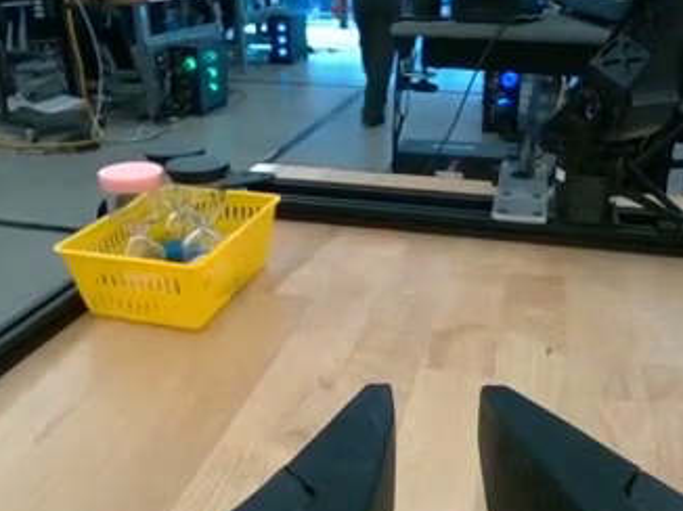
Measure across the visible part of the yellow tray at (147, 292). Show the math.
Physical size ≈ 15.1 cm
Edge pixels: (69, 271), (268, 256)
Size in the image = √((268 − 69)² + (271 − 256)²) = 200 px
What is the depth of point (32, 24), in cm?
404.6
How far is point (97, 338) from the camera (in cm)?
46.7
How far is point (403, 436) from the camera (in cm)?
37.7
